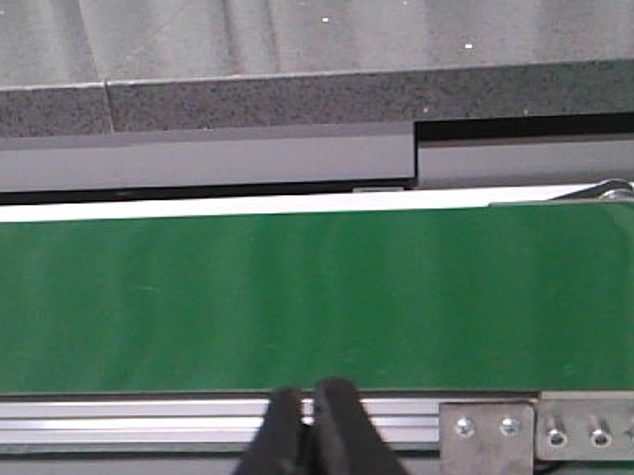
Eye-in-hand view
distance camera the spot at pixel <417, 437>
Answer: Looks like 29.8 cm.
How far off is the spot at pixel <95, 215> from the spot at pixel <417, 437>?
Answer: roughly 37.8 cm
From where this photo was taken, how far away is the spot at pixel <95, 215>?
Answer: I'd estimate 60.4 cm.
Estimate the camera's range to the spot at pixel <252, 422>.
Answer: Roughly 30.4 cm.
Please give distance of the spot at pixel <623, 182> from the spot at pixel <252, 422>.
Answer: Around 35.4 cm, point to point.
